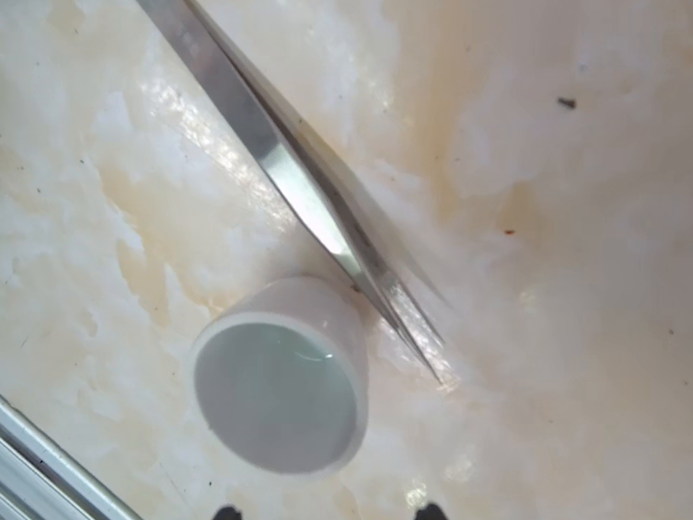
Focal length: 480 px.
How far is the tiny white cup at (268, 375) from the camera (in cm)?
11.9
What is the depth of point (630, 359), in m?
0.13
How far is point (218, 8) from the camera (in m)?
0.12
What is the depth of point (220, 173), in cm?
13.7
